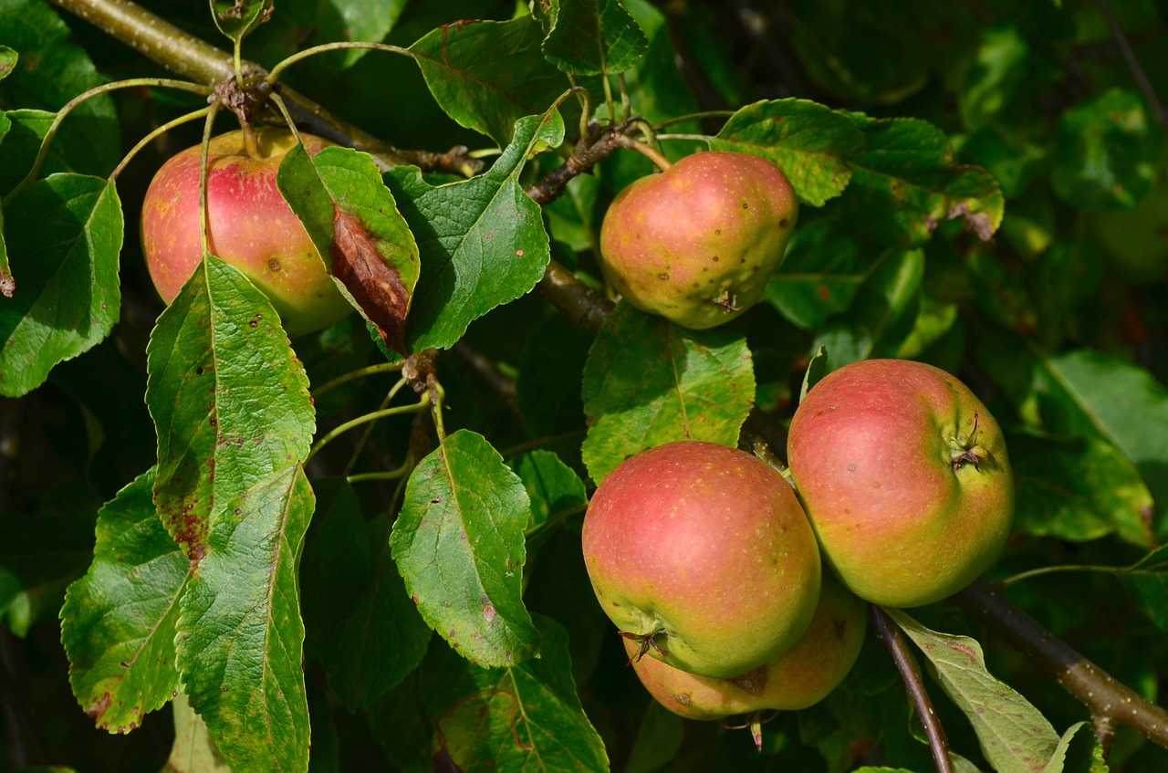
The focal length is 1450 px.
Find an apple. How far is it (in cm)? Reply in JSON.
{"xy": [902, 479], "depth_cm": 38.8}
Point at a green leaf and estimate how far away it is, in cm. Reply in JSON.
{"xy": [224, 400], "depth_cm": 41.4}
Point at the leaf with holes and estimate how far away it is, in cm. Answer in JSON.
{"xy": [126, 614], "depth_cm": 44.3}
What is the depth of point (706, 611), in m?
0.377
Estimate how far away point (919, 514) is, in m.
0.387
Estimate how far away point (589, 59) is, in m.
0.437
